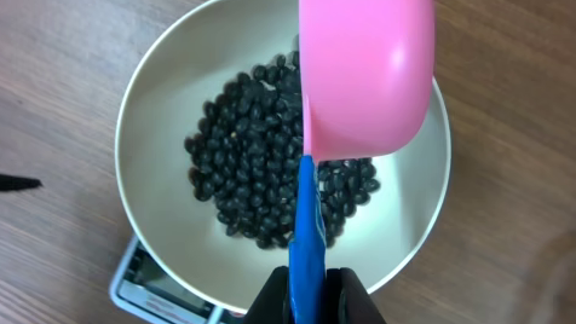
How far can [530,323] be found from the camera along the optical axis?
11.22 inches

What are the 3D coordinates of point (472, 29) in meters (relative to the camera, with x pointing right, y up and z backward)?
(0.147, 0.105, -0.296)

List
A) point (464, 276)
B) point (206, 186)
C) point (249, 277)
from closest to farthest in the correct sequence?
point (249, 277) < point (206, 186) < point (464, 276)

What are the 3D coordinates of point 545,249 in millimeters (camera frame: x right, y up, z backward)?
(196, -67, -286)

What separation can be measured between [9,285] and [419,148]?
0.313m

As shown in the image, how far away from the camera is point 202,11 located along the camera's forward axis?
0.204 metres

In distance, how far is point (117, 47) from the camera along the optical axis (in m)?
0.312

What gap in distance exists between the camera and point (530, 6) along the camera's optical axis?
0.964 feet

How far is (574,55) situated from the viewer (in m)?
0.290

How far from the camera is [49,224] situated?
310 millimetres

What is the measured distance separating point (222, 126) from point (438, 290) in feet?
0.652

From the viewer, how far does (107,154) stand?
1.014 feet

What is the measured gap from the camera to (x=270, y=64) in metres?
0.250

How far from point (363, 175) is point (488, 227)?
11.6cm

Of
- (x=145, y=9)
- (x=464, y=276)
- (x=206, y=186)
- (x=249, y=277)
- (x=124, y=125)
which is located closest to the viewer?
(x=124, y=125)

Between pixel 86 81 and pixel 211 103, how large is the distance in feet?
0.410

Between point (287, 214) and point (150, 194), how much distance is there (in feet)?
0.264

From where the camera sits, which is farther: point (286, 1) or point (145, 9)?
point (145, 9)

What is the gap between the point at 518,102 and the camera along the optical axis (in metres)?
0.292

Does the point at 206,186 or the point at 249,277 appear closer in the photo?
the point at 249,277

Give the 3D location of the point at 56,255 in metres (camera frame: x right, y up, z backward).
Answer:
(-0.172, -0.070, -0.309)

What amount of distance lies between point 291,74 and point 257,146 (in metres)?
0.051

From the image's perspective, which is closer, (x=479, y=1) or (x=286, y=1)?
(x=286, y=1)
